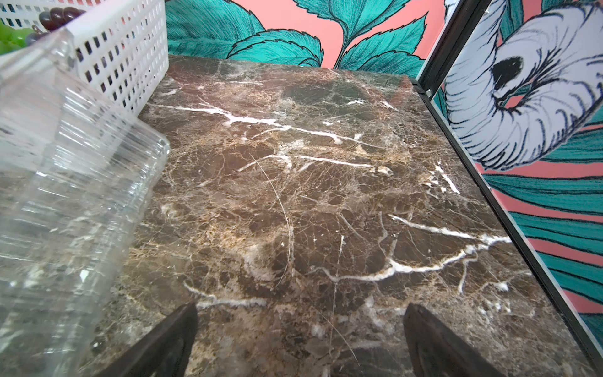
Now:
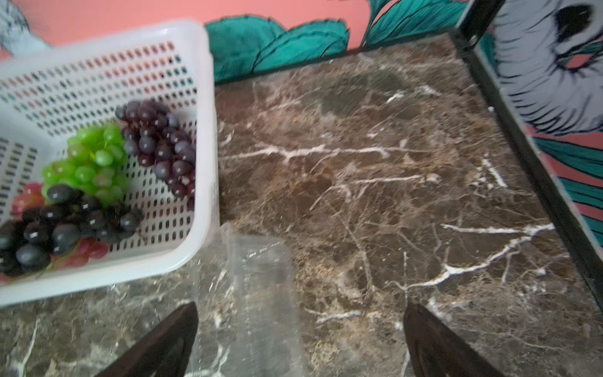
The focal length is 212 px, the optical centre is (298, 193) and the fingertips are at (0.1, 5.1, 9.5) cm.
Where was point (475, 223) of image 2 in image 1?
[428, 221]
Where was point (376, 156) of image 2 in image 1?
[328, 140]
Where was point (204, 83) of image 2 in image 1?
out of view
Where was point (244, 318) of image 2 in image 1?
[79, 283]
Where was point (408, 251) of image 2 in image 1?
[347, 236]
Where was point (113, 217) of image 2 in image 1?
out of view
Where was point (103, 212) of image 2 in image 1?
out of view
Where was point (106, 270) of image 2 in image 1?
out of view
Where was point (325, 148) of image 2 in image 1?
[276, 122]
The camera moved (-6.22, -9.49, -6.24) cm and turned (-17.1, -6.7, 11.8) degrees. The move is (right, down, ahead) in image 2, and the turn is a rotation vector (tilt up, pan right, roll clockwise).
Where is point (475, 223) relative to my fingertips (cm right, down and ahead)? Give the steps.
In image 1: (428, 221)
Lens distortion: small
With the camera's turn undone = (428, 221) rotated by (17.1, 6.7, -11.8) degrees = (465, 124)
Shift in y = 124 - 223 = -99 px
Pixels from centre = 124 - 193 = -69 px
Depth = (focal length * move down - pixels from centre * move ahead) / shift = (212 * (-9.49) - (-69) * (-6.24)) / (-99) = (-2011.88 - 430.56) / (-99) = -2442.44 / (-99) = 24.7 cm
Right of the camera ≈ 20.8 cm
Down from the camera ≈ 3.2 cm
Offset = (right, down, depth) - fingertips = (20.8, 3.2, 24.7) - (0.1, 5.1, 9.5) = (20.7, -1.9, 15.2) cm
If I closed now, would that point be between the fingertips? no
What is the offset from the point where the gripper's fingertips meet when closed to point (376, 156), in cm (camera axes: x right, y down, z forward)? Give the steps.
In image 1: (328, 140)
Lens distortion: small
With the camera's turn undone = (328, 140) rotated by (17.1, 6.7, -11.8) degrees = (339, 54)
Shift in y = 54 - 156 = -102 px
Pixels from centre = 54 - 193 = -139 px
Depth = (focal length * move down - pixels from centre * move ahead) / shift = (212 * (-9.49) - (-139) * (-6.24)) / (-102) = (-2011.88 - 867.36) / (-102) = -2879.24 / (-102) = 28.2 cm
Right of the camera ≈ 10.5 cm
Down from the camera ≈ -4.6 cm
Offset = (right, down, depth) - fingertips = (10.5, -4.6, 28.2) - (0.1, 5.1, 9.5) = (10.4, -9.7, 18.7) cm
If I closed now, would that point be between the fingertips? no
